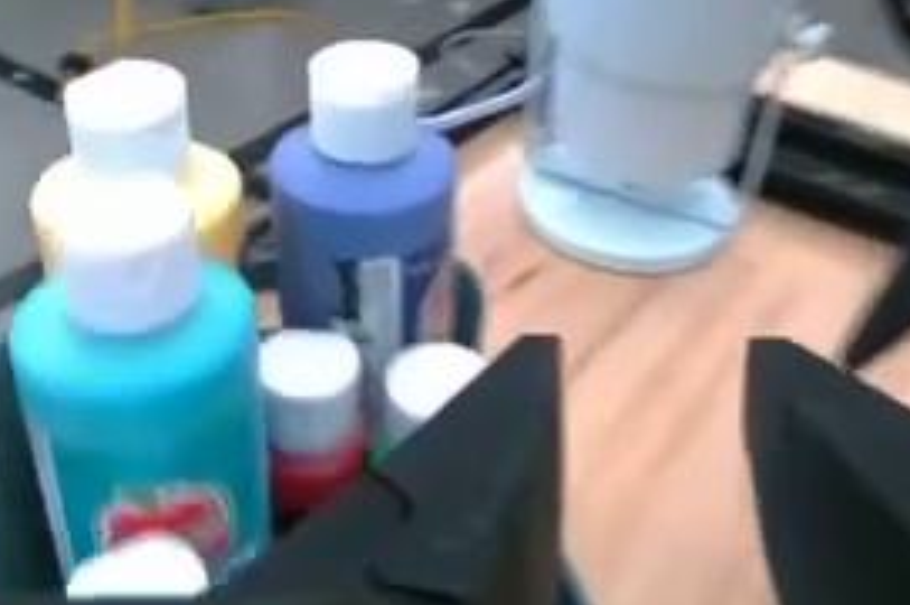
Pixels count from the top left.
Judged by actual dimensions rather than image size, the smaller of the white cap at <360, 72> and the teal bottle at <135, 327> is the white cap.
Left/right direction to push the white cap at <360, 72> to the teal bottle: left.
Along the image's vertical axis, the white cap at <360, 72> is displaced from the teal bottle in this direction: up.
